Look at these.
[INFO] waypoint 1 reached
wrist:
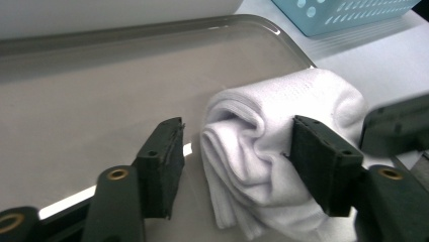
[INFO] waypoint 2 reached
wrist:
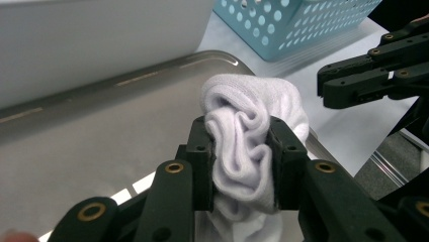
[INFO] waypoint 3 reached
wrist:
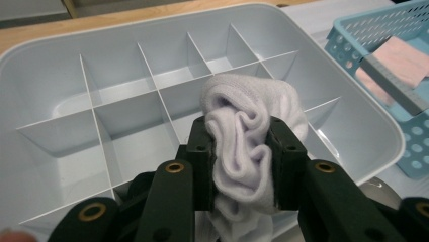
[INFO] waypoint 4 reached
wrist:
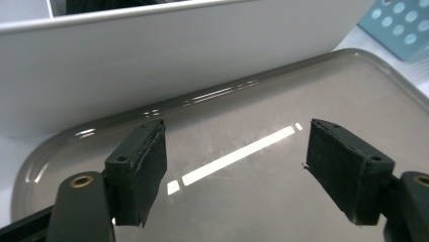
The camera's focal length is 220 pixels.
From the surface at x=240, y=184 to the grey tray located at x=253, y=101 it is 6.8cm.
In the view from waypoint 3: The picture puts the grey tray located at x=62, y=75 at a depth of 23.9cm.
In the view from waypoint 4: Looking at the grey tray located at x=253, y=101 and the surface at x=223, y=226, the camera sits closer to the surface at x=223, y=226.
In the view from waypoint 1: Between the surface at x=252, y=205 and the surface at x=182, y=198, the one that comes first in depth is the surface at x=252, y=205.
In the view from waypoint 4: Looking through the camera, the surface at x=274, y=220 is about 12.7cm away.
